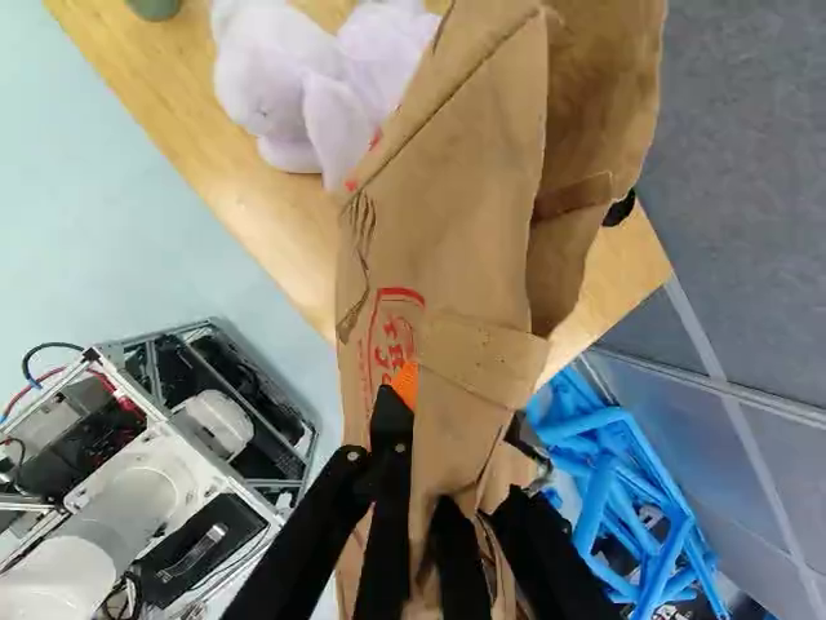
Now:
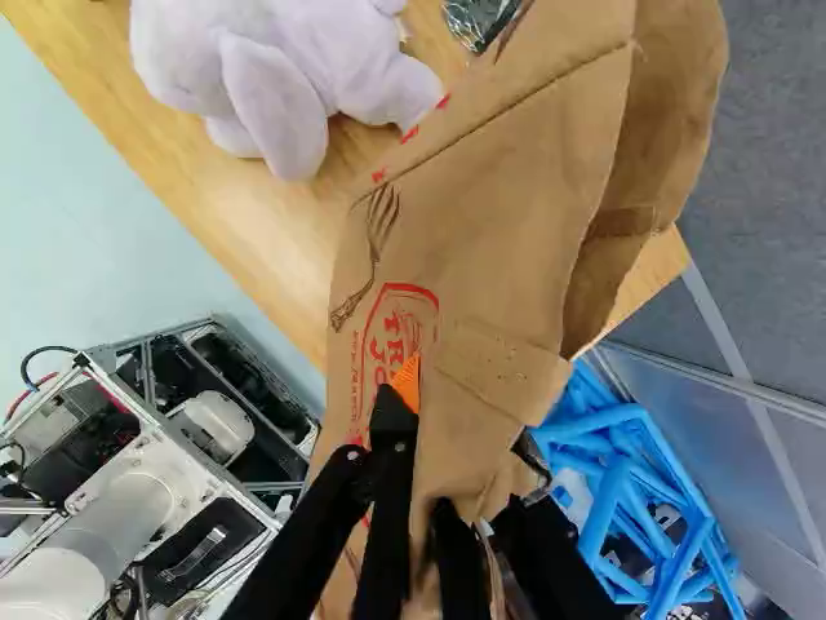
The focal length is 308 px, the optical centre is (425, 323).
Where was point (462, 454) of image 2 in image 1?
moved
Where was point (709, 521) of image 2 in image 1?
[690, 519]
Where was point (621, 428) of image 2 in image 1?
[607, 430]
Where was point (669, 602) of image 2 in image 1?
[654, 600]
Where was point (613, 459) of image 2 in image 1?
[600, 460]
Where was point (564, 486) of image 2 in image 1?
[555, 487]
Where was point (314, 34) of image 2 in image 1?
[370, 72]
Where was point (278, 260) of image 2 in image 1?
[314, 264]
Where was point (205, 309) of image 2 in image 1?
[208, 313]
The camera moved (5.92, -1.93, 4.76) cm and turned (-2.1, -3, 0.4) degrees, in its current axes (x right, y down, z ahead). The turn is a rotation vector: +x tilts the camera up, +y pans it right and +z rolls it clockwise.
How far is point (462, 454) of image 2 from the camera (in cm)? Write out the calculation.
Match in image 1: it moved, so can't triangulate
Depth by eye ≈ 10.3 cm
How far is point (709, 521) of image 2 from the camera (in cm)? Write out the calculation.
Match in image 1: (690, 519)
Lens distortion: too large to triangulate
Depth by eye ≈ 132.0 cm
